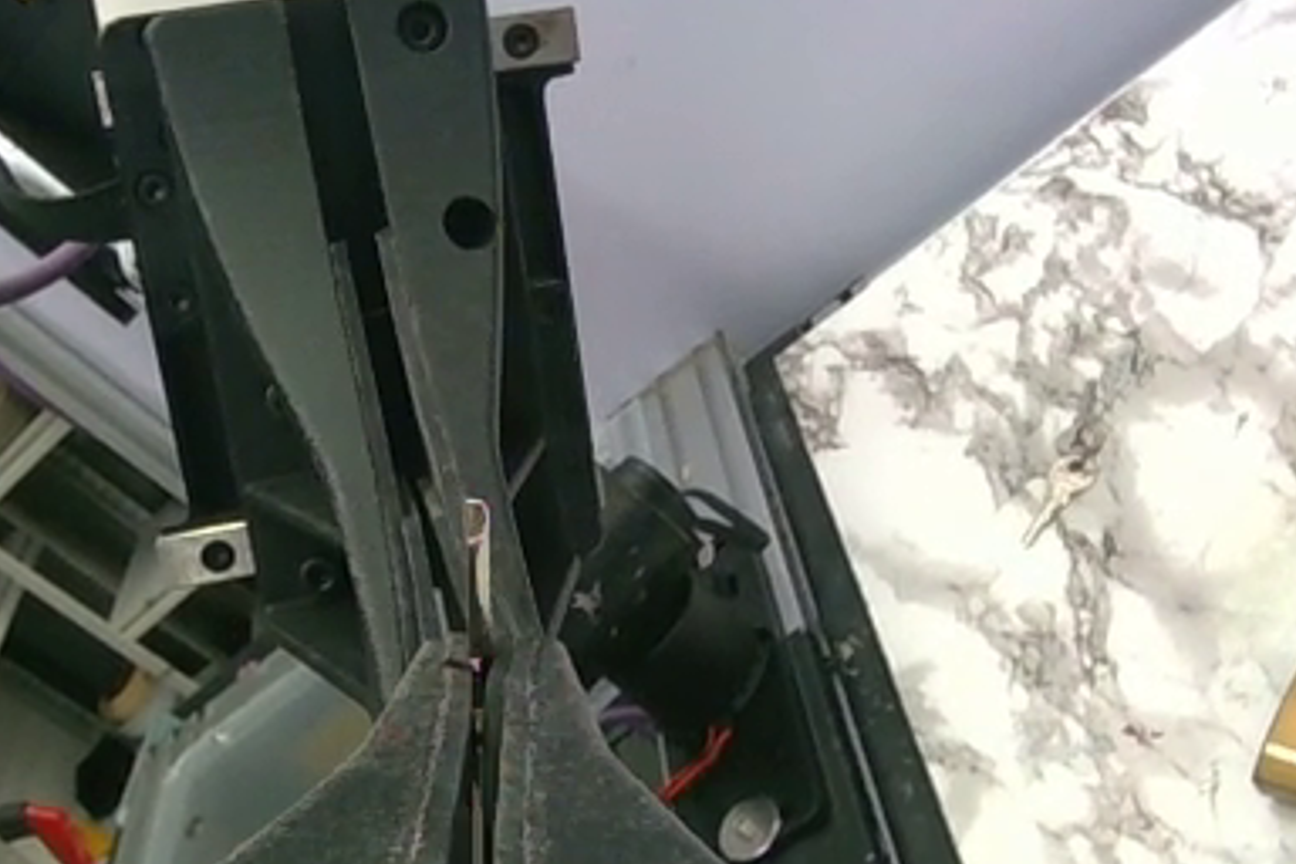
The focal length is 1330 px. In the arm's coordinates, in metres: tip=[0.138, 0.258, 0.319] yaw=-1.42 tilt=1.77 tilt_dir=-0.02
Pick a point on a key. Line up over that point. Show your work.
Key: pixel (477, 538)
Going straight down, the gripper lands: below the picture
Error right in the picture: about -0.003 m
Error up in the picture: about 0.023 m
Picture right, in the arm's axes = (cos(yaw), sin(yaw)) = (cos(-1.42), sin(-1.42)) = (0.150, -0.989)
Picture up, in the arm's axes = (-sin(yaw), cos(yaw)) = (0.989, 0.150)
Move = error right * picture right + error up * picture up = -0.003 * (0.150, -0.989) + 0.023 * (0.989, 0.150) = (0.022, 0.006) m
New position = tip + move = (0.138, 0.258) + (0.022, 0.006) = (0.160, 0.264) m
Distance to move = sqrt(0.022^2 + 0.006^2) = 0.023 m
Lined up before moving (within 0.02 m)? 0.023 >= 0.02, so no
